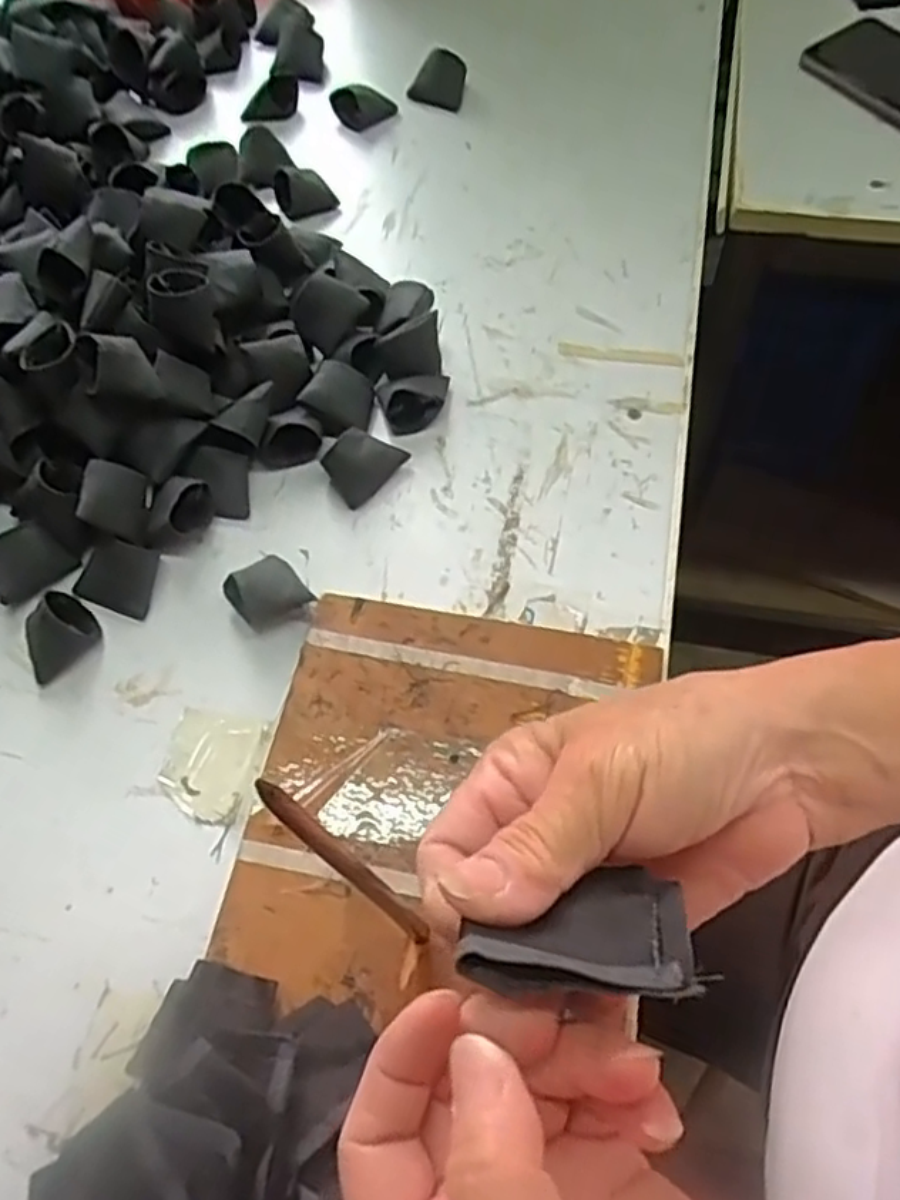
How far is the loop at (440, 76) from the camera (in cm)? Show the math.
Edge pixels: (447, 49), (431, 107)
Physical span: about 4.4 cm
Span in the image = sqrt((447 - 431)^2 + (107 - 49)^2) = 60 px
Focal length: about 870 px
Distance from the camera = focal length * physical span / span in the image = 870 * 4.4 / 60 = 63.8 cm
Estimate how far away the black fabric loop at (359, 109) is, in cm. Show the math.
Edge pixels: (340, 123), (389, 98)
Physical span: about 4.0 cm
Span in the image = sqrt((389 - 340)^2 + (123 - 98)^2) = 55 px
Distance from the camera = focal length * physical span / span in the image = 870 * 4.0 / 55 = 63.3 cm
